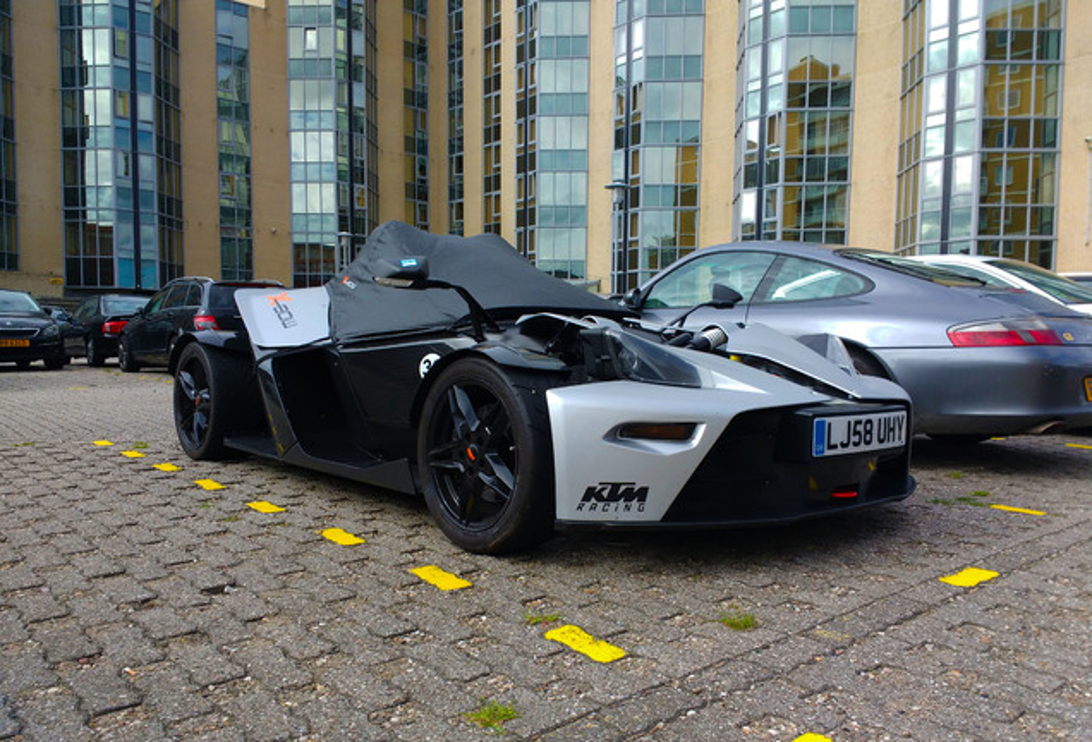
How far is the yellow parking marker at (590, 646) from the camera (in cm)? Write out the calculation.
Opposite edges: (553, 628), (620, 659)
Actual size parallel to the image plane ≈ 20.5 cm
Size in pixels = √((620 − 553)² + (659 − 628)²) = 74 px
Focal length ≈ 820 px
Distance = focal length × actual size / size in pixels = 820 × 20.5 / 74 = 227.2 cm
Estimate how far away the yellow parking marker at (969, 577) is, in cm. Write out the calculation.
Opposite edges: (940, 581), (998, 573)
Actual size parallel to the image plane ≈ 20.2 cm
Size in pixels = √((998 − 940)² + (581 − 573)²) = 59 px
Distance = focal length × actual size / size in pixels = 820 × 20.2 / 59 = 280.7 cm
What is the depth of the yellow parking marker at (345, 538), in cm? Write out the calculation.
Opposite edges: (323, 530), (358, 545)
Actual size parallel to the image plane ≈ 15.4 cm
Size in pixels = √((358 − 323)² + (545 − 530)²) = 38 px
Distance = focal length × actual size / size in pixels = 820 × 15.4 / 38 = 332.3 cm
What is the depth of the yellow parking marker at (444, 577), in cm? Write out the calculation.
Opposite edges: (415, 567), (463, 589)
Actual size parallel to the image plane ≈ 18.2 cm
Size in pixels = √((463 − 415)² + (589 − 567)²) = 53 px
Distance = focal length × actual size / size in pixels = 820 × 18.2 / 53 = 281.6 cm
